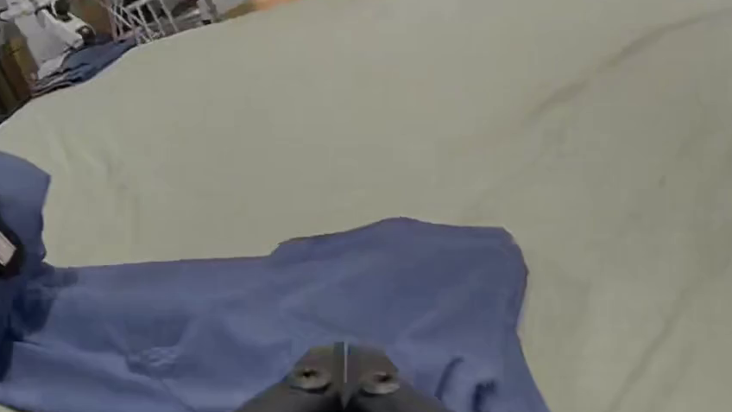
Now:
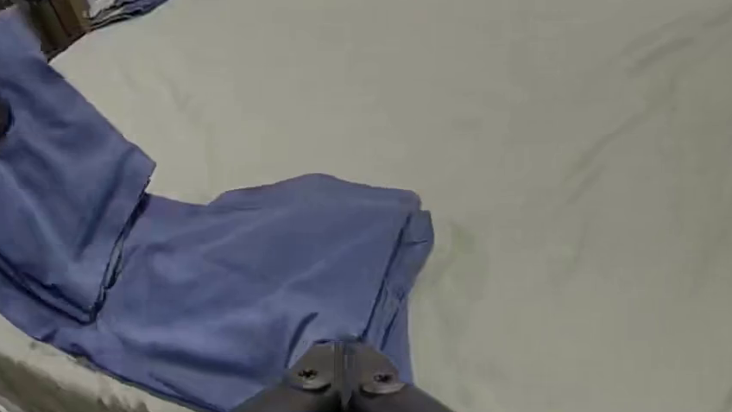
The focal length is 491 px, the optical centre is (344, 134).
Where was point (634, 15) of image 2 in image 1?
[544, 61]
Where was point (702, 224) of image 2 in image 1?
[596, 258]
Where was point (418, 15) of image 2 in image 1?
[341, 75]
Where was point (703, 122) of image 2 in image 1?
[602, 160]
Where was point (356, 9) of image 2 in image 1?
[285, 72]
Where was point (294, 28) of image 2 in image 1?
[227, 92]
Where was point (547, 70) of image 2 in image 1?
[456, 122]
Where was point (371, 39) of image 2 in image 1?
[297, 100]
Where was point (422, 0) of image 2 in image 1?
[347, 59]
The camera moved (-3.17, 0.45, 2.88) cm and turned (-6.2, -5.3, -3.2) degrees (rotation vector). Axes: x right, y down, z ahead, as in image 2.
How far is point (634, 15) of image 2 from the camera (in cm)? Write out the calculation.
Match in image 1: (544, 61)
Lens distortion: too large to triangulate
Estimated depth ≈ 44.5 cm
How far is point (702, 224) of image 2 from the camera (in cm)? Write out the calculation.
Match in image 1: (596, 258)
Lens distortion: too large to triangulate
Estimated depth ≈ 23.2 cm
